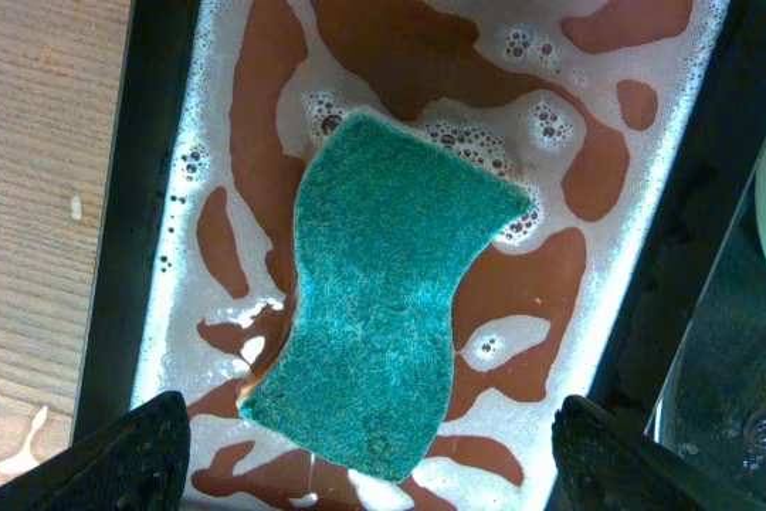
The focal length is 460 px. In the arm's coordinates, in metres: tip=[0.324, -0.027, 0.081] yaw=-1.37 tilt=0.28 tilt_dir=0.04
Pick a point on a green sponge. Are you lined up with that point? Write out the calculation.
Green sponge: at (390, 297)
Going straight down, the gripper lands at: (362, 322)
Offset right in the image ≈ 0.010 m
Offset up in the image ≈ 0.009 m
Image right, in the arm's axes = (cos(yaw), sin(yaw)) = (cos(-1.37), sin(-1.37)) = (0.199, -0.980)
Image up, in the arm's axes = (-sin(yaw), cos(yaw)) = (0.980, 0.199)
Move = offset right × image right + offset up × image up = 0.010 × (0.199, -0.980) + 0.009 × (0.980, 0.199) = (0.011, -0.008) m
Goal = tip + move = (0.324, -0.027) + (0.011, -0.008) = (0.335, -0.035) m
Distance to move = √(0.011² + (-0.008)²) = 0.014 m
Lined up (within 0.02 m)? 0.014 < 0.02, so yes
